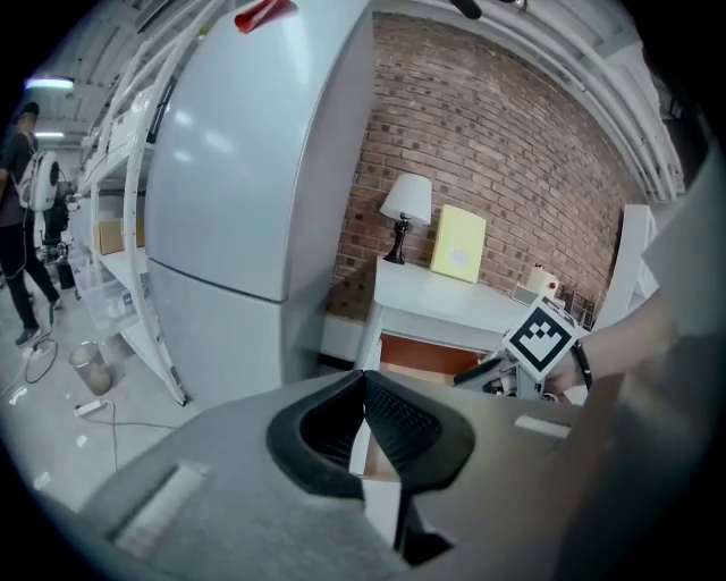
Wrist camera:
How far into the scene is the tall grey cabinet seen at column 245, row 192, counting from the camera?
23.5 centimeters from the camera.
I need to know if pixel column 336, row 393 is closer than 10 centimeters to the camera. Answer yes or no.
yes
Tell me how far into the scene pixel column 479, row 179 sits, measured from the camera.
It's roughly 67.4 centimeters from the lens.
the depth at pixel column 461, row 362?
I'd say 41.9 centimeters.
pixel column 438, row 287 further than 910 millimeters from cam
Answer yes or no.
no
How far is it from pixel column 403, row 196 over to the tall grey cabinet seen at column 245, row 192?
They're about 52.9 centimeters apart.
